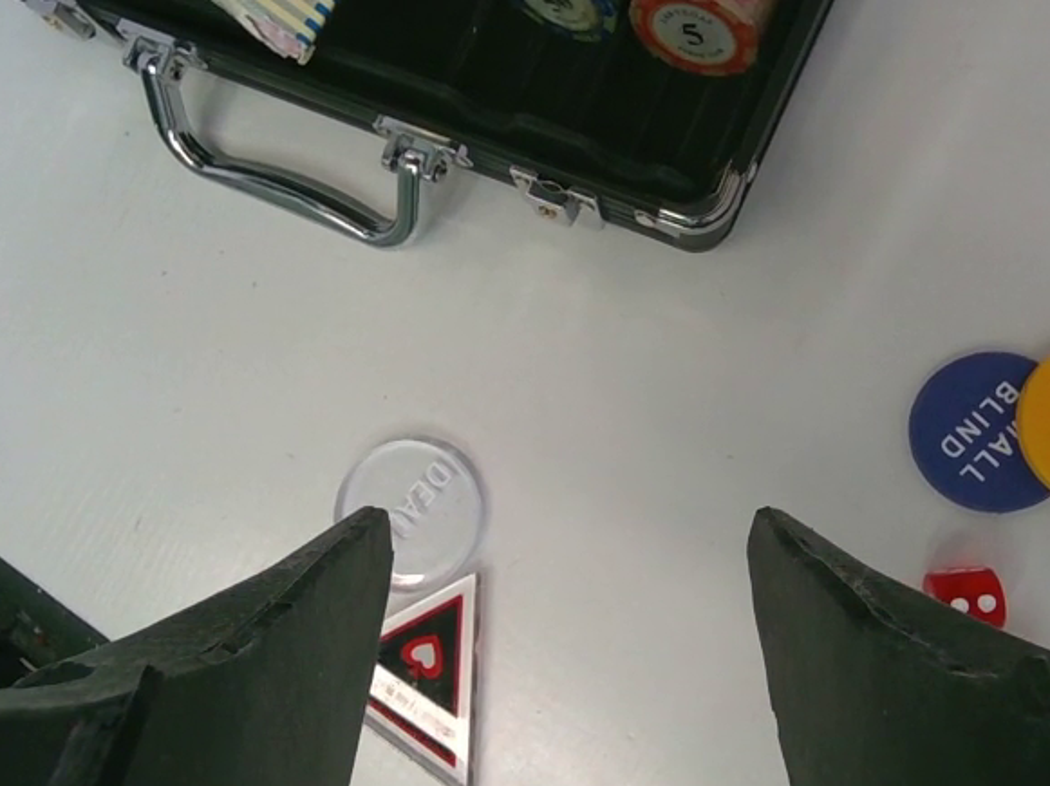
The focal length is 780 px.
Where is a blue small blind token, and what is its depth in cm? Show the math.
Pixel: (964, 438)
Endpoints: (967, 356), (985, 512)
Span in pixels = √((985 - 967)² + (512 - 356)²) = 157 px
Physical span ≈ 4.7 cm
Distance = focal length × physical span / span in pixels = 780 × 4.7 / 157 = 23.4 cm
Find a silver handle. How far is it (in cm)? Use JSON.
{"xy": [416, 158], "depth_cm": 23.8}
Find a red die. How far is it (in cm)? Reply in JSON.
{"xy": [969, 588], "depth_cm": 21.4}
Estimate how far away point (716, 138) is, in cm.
23.1
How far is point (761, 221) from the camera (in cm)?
24.9
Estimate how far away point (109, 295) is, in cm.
28.9
